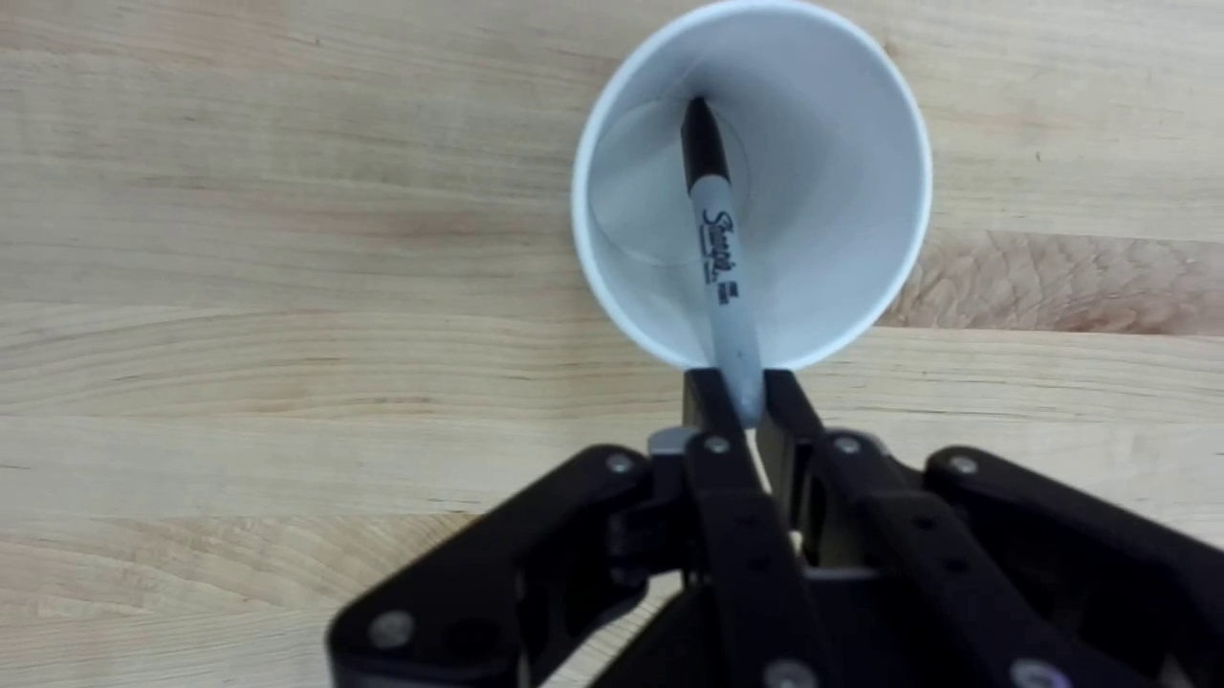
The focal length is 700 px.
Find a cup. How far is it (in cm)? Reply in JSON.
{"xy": [841, 154], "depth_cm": 19.4}
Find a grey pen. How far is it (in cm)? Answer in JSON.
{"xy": [720, 240], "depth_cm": 18.5}
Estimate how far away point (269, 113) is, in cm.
24.2
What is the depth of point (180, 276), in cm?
25.2
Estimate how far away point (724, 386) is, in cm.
15.5
